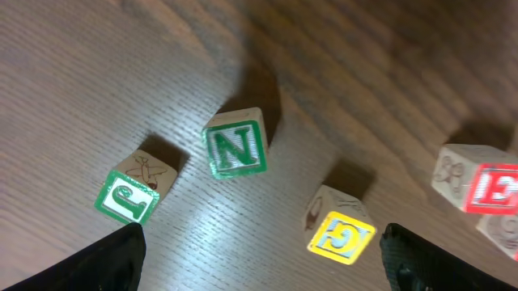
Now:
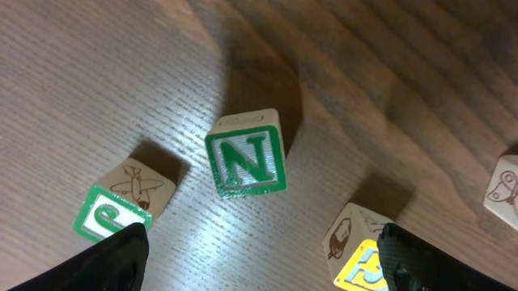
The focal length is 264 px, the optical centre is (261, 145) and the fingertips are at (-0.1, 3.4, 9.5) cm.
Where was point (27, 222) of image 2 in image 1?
[49, 206]
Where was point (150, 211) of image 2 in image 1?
[157, 191]
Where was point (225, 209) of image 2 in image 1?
[219, 192]
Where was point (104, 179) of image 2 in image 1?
[118, 166]
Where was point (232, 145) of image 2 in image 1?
[223, 136]
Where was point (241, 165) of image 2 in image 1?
[231, 151]
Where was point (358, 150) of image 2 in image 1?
[327, 141]
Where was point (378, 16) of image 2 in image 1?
[338, 33]
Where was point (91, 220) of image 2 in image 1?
[109, 199]
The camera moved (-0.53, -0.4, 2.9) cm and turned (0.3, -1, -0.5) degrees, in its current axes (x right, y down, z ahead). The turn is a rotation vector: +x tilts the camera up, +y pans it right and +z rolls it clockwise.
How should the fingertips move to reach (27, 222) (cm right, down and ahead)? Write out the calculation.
In image 1: (49, 206)
Lens distortion: small
Without the rotation = (49, 206) rotated by (-0.3, 1, 0.5) degrees = (56, 205)
Disparity in x = 56 - 27 = 29 px
Pixels from centre = 56 - 261 = -205 px
Depth = (focal length * move right - pixels from centre * move ahead) / disparity = (264 * (-0.53) - (-205) * 2.9) / 29 = (-139.92 - (-594.5)) / 29 = 454.58 / 29 = 15.7 cm
Right of the camera ≈ -14.1 cm
Down from the camera ≈ 4.6 cm
Offset = (right, down, depth) - fingertips = (-14.1, 4.6, 15.7) - (-0.1, 3.4, 9.5) = (-14.0, 1.2, 6.2) cm
Between the fingers? no
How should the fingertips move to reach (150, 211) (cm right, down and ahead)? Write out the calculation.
In image 1: (157, 191)
Lens distortion: small
Without the rotation = (157, 191) rotated by (-0.3, 1, 0.5) degrees = (162, 191)
Disparity in y = 191 - 211 = -20 px
Pixels from centre = 191 - 145 = 46 px
Depth = (focal length * move down - pixels from centre * move ahead) / disparity = (264 * (-0.4) - 46 * 2.9) / (-20) = (-105.6 - 133.4) / (-20) = -239 / (-20) = 11.9 cm
Right of the camera = (x - centre x) * depth / focal length = (150 - 261) * 11.9 / 264 = -5.0 cm
Down from the camera = (y - centre y) * depth / focal length = (211 - 145) * 11.9 / 264 = 3.0 cm
Offset = (right, down, depth) - fingertips = (-5.0, 3.0, 11.9) - (-0.1, 3.4, 9.5) = (-4.9, -0.4, 2.4) cm
Between the fingers? no
